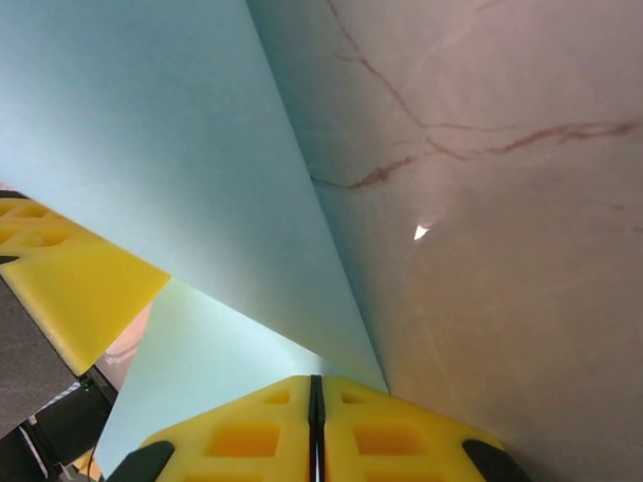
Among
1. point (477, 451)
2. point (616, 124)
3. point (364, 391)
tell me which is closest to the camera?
point (616, 124)

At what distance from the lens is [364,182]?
61 mm

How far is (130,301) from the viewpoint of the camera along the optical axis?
0.374ft

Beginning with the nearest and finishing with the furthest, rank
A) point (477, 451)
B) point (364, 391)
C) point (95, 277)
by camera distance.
point (477, 451) → point (364, 391) → point (95, 277)

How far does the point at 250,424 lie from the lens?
2.70 inches

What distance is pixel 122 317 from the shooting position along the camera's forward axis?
0.112 meters

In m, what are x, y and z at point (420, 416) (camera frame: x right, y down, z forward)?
(0.016, 0.029, 0.070)

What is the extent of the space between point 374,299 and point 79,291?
0.251 feet

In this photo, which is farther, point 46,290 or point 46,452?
point 46,452

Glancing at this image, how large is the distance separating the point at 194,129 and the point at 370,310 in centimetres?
4.1

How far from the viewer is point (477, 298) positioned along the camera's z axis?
0.181ft

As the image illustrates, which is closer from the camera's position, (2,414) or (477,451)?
(477,451)

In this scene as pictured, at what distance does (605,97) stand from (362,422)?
0.056 meters

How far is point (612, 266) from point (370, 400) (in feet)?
0.157

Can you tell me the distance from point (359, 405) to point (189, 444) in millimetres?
30

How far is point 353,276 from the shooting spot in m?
0.071

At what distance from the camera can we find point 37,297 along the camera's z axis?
0.311ft

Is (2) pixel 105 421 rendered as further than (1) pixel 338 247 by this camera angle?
Yes

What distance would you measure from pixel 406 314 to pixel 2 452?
458 millimetres

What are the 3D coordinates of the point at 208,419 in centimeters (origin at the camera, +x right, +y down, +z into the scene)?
(-1.9, 3.0, 6.9)

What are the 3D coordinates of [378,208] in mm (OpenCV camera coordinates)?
(8, -5, 61)

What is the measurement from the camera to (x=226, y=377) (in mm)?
129

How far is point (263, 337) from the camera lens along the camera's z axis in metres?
0.106
